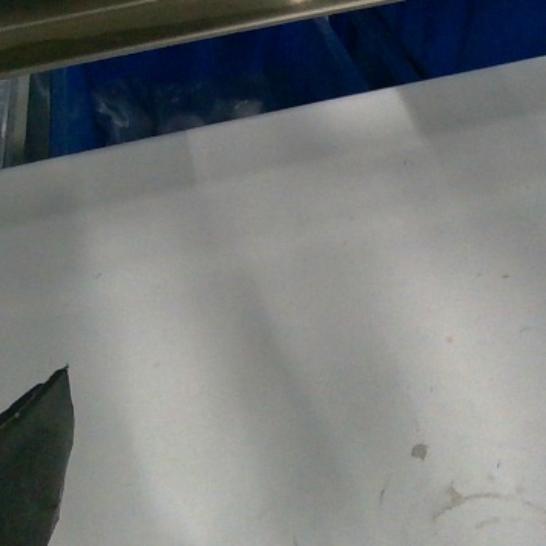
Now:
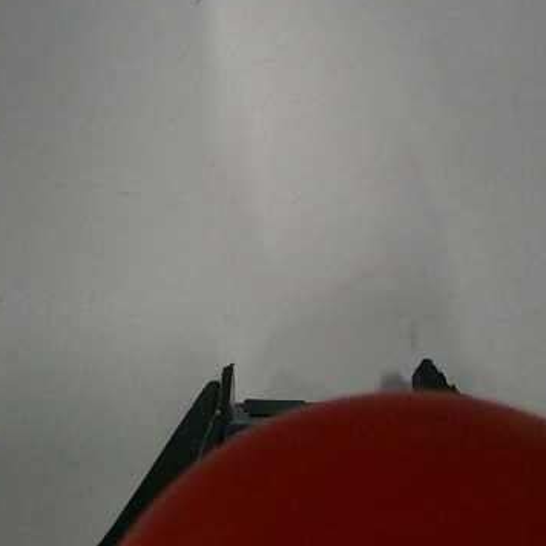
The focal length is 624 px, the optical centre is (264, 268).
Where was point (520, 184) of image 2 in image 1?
[340, 443]
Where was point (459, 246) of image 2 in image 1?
[312, 484]
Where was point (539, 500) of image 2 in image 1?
on the gripper
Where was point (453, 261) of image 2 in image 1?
[310, 493]
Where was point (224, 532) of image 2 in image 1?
out of view
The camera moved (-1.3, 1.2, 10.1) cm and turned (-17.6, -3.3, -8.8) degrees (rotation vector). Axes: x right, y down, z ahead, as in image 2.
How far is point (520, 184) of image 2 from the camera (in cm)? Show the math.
In image 1: (340, 443)
Lens distortion: small
With the camera's turn undone = (340, 443) rotated by (17.6, 3.3, 8.8) degrees = (361, 260)
Disparity in x = 361 - 520 = -159 px
Pixels from centre = 361 - 264 = 97 px
Depth = (focal length · move right - pixels from centre · move ahead) / disparity = (624 · (-1.3) - 97 · 10.1) / (-159) = (-811.2 - 979.7) / (-159) = -1790.9 / (-159) = 11.3 cm
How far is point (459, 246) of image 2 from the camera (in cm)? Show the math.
In image 1: (312, 484)
Lens distortion: small
With the camera's turn undone = (312, 484) rotated by (17.6, 3.3, 8.8) degrees = (327, 293)
Disparity in x = 327 - 459 = -132 px
Pixels from centre = 327 - 264 = 63 px
Depth = (focal length · move right - pixels from centre · move ahead) / disparity = (624 · (-1.3) - 63 · 10.1) / (-132) = (-811.2 - 636.3) / (-132) = -1447.5 / (-132) = 11.0 cm
